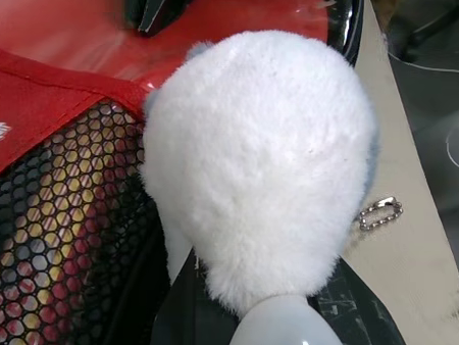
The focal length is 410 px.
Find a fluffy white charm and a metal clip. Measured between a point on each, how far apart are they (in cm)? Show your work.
Fluffy white charm: at (261, 131), depth ≈ 6.3 cm
Metal clip: at (387, 202), depth ≈ 13.9 cm
Gap across the image ≈ 5.4 cm
Depth gap = 13.9 − 6.3 = 7.6 cm
Distance = √(gap across the image² + depth gap²) = √(5.4² + 7.6²) = 9.3 cm
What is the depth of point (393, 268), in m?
0.130
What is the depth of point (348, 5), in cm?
14.9
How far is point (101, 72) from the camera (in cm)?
13.9
